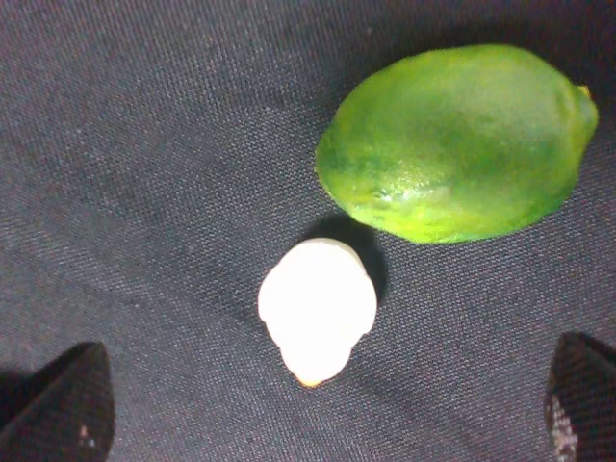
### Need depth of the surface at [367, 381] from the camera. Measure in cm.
25.4 cm

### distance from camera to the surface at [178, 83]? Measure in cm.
22.0 cm

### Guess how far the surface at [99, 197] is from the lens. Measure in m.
0.233 m

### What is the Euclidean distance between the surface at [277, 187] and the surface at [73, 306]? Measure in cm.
10.0 cm

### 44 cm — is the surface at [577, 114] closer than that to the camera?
Yes

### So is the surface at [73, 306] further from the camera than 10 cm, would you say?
Yes

